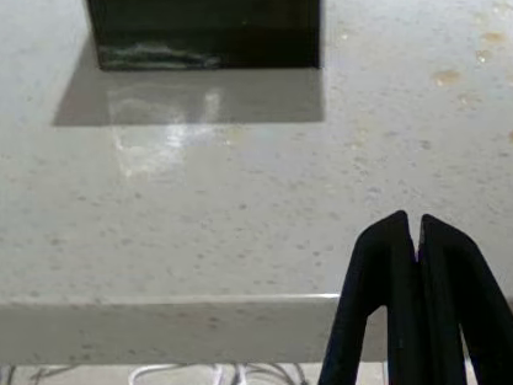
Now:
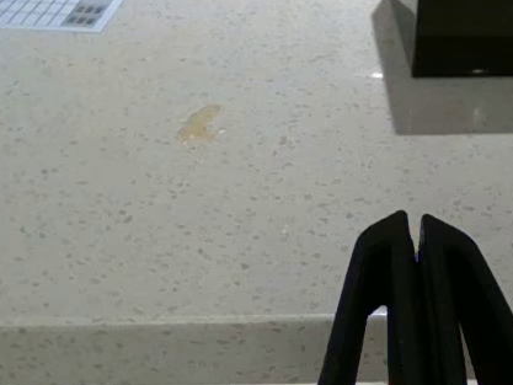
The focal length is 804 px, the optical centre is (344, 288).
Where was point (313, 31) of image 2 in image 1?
[31, 25]
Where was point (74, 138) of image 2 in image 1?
out of view
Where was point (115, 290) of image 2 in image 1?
out of view
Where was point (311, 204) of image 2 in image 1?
out of view
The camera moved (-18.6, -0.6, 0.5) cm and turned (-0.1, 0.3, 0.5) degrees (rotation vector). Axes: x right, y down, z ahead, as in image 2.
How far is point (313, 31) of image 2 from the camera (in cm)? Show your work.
Match in image 1: (31, 25)
Lens distortion: small
Corrected for the turn = (31, 25) rotated by (0.1, -0.3, -0.5) degrees = (24, 26)
Parallax in x = 24 - 313 = -289 px
Pixels from centre = 24 - 344 = -320 px
Depth = (focal length * move right - pixels from centre * move ahead) / parallax = (804 * (-18.6) - (-320) * 0.5) / (-289) = (-14954.4 - (-160)) / (-289) = -14794.4 / (-289) = 51.2 cm
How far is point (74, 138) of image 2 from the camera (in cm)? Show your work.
Match in image 1: out of view, so can't triangulate
Depth by eye: about 41.1 cm
